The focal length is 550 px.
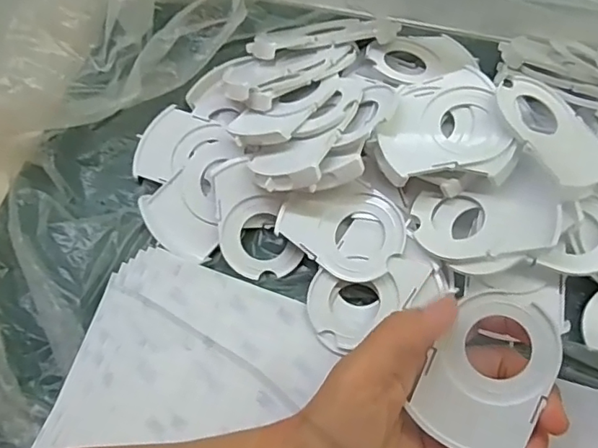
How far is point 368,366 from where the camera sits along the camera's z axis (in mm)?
230

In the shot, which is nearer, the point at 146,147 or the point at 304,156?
the point at 304,156

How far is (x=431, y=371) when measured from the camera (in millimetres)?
254

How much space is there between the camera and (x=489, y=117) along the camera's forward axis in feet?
1.00

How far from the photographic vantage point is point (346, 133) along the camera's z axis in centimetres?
31.2

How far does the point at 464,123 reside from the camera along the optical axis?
311mm

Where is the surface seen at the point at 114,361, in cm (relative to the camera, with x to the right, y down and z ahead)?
(-10.6, 8.0, 32.6)

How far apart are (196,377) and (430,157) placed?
0.18m

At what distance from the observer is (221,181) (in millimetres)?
345

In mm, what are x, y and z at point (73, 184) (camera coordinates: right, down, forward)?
(-151, -26, 383)

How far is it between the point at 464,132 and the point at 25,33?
276 millimetres

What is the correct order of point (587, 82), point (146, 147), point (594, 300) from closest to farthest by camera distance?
point (594, 300) → point (587, 82) → point (146, 147)

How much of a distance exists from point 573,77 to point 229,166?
0.738ft

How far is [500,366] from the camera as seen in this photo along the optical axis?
0.859ft

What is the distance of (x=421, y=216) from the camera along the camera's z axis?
0.31 m

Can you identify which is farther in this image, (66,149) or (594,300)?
(66,149)

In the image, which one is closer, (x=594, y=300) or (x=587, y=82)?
(x=594, y=300)

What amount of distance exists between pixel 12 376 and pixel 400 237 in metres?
0.23

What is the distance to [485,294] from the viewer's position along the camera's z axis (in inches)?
9.78

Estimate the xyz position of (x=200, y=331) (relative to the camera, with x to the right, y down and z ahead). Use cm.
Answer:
(-5.6, 6.3, 32.3)

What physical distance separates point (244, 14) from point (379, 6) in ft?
0.33

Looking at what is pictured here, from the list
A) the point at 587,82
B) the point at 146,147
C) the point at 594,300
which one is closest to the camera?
the point at 594,300

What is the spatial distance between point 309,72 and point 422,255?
0.451 ft
